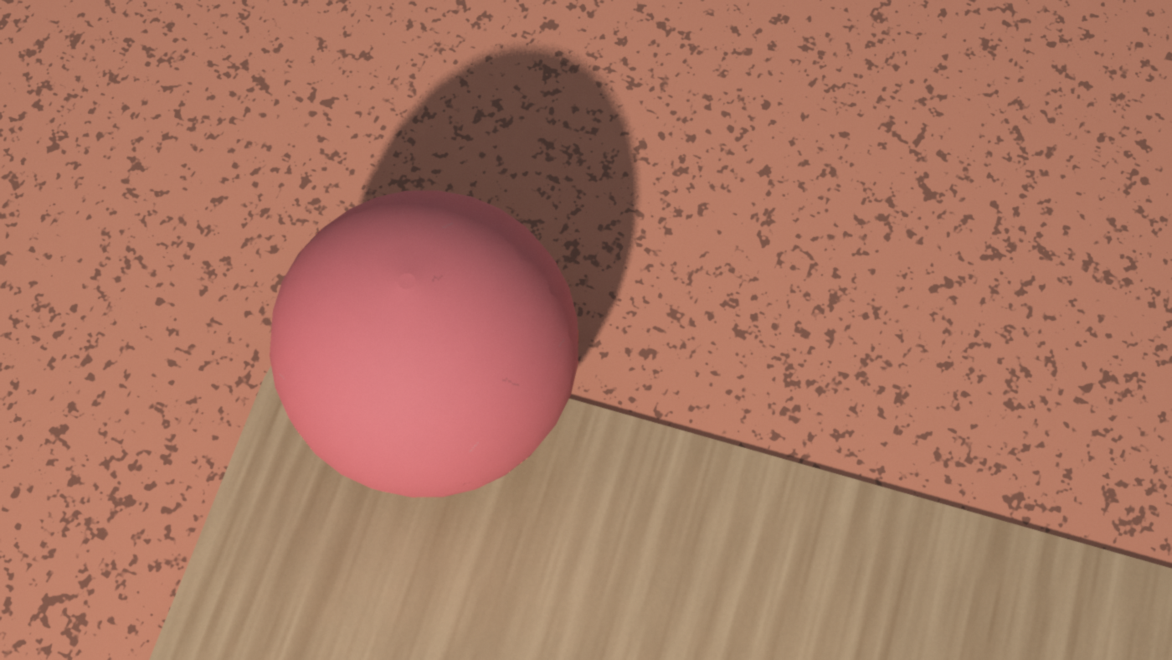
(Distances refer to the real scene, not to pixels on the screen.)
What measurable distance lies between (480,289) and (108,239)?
0.353 feet

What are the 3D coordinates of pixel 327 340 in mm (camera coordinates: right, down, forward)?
(-44, 2, 258)

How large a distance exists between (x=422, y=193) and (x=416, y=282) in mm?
25

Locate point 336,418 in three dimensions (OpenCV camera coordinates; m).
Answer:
(-0.043, 0.015, 0.260)

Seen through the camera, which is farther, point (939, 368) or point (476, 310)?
point (939, 368)

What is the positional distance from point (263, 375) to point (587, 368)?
2.61 inches

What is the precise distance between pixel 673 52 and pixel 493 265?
0.327ft

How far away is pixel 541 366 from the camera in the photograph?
265 mm

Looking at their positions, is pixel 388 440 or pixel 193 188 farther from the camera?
pixel 193 188

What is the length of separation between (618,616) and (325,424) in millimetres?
70

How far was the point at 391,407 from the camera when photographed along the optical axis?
25.6cm

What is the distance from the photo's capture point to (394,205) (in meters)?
0.27

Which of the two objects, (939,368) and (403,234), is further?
(939,368)

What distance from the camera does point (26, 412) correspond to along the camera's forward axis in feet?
1.02

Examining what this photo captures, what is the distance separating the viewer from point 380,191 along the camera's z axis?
32.8cm

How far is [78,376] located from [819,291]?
0.15 m

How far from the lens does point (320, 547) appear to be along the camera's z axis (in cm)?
29.7

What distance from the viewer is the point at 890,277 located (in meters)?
0.32

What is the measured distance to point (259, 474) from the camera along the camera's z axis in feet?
0.99

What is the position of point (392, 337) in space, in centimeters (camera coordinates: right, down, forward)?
(-3.2, 0.1, 25.4)

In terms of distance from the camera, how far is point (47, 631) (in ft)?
0.96
